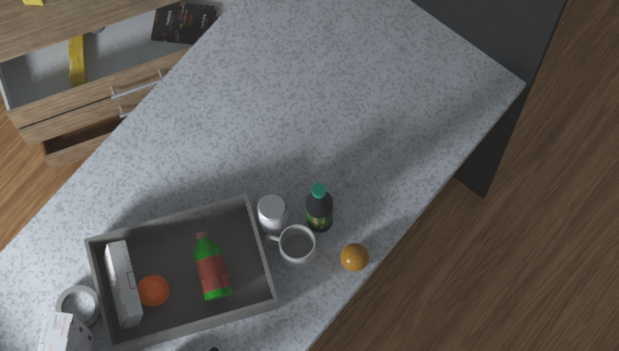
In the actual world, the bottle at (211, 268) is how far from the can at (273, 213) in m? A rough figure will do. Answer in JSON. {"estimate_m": 0.2}
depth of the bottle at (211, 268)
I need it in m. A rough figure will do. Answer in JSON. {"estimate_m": 2.5}
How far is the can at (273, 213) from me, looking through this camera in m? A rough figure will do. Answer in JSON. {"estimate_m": 2.5}
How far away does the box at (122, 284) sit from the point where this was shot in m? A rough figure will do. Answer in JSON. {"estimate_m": 2.5}
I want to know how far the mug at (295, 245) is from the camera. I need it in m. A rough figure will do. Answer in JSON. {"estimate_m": 2.6}
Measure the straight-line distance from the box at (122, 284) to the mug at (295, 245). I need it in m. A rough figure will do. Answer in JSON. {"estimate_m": 0.4}
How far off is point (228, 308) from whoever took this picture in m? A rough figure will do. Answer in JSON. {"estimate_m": 2.6}
